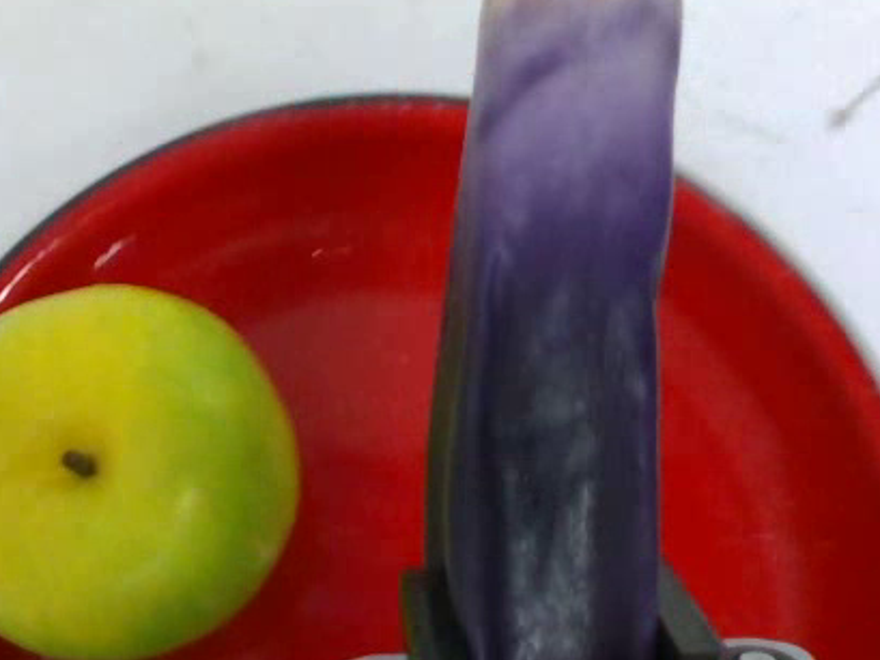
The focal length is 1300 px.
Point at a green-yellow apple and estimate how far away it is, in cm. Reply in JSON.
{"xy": [106, 471], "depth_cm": 25.2}
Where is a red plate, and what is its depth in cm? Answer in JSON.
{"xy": [297, 220], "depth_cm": 31.2}
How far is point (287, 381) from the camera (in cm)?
31.8
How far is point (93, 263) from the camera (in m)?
0.30
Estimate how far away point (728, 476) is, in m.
0.31
